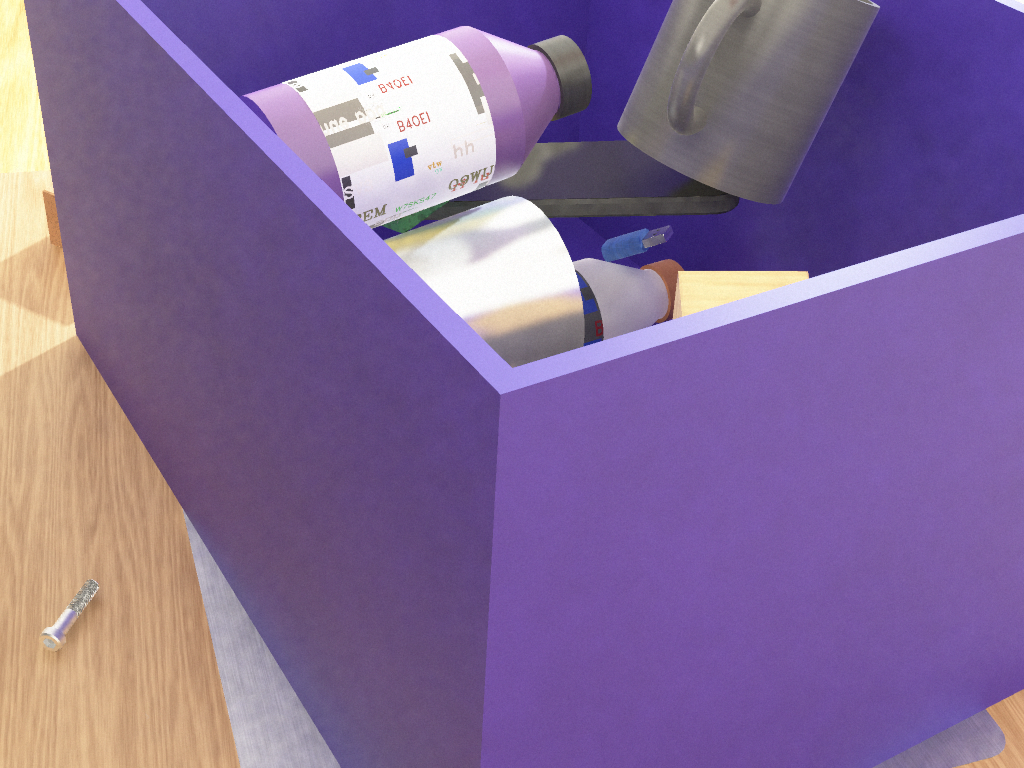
depth at point (95, 586)	55.0 centimeters
farther object (the plug seen at (634, 243) | the bolt seen at (68, 617))	the plug
which nearer the mug seen at (743, 88) or point (33, 159)	the mug seen at (743, 88)
front-most of point (621, 414), the bottle seen at (425, 117)	point (621, 414)
depth of point (717, 237)	71.0 centimeters
est. distance the mug seen at (743, 88) to the bolt seen at (68, 617)	32.4 centimeters
line length point (95, 586) to the bottle seen at (425, 117)	22.7 centimeters
